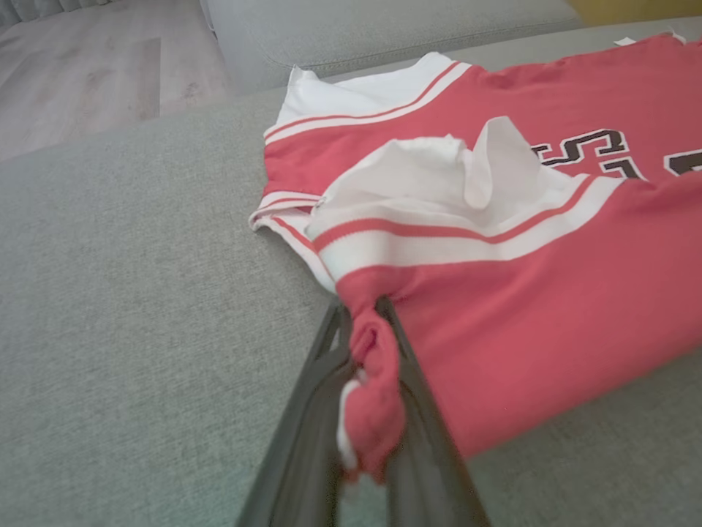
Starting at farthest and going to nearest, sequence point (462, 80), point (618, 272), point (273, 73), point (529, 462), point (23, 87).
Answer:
1. point (23, 87)
2. point (273, 73)
3. point (462, 80)
4. point (618, 272)
5. point (529, 462)

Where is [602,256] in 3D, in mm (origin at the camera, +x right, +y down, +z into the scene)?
(99, -3, 137)

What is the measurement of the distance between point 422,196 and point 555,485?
0.11 meters

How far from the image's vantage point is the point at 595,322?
0.392ft

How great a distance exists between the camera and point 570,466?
0.11 meters

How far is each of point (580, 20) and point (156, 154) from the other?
2.292 feet

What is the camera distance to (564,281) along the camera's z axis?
131 millimetres

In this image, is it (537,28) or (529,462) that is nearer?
(529,462)

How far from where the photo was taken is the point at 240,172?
0.733ft

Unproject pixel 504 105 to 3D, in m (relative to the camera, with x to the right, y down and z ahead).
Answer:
(0.100, -0.104, 0.234)

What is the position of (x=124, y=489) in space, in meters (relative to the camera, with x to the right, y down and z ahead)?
(-0.074, 0.073, 0.112)

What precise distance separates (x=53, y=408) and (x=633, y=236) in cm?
24.0

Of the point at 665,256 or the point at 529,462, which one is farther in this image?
the point at 665,256

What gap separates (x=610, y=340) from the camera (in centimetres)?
11.5

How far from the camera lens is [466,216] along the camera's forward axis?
15.1 centimetres

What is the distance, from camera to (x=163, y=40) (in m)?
1.79

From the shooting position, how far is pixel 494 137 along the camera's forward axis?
0.18 m

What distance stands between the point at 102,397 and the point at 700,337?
0.22 meters

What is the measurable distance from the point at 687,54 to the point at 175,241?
1.307 feet

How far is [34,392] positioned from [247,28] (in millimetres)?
665

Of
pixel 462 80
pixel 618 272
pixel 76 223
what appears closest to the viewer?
pixel 618 272

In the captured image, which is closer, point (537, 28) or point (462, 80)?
point (462, 80)

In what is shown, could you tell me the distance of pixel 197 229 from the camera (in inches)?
7.48
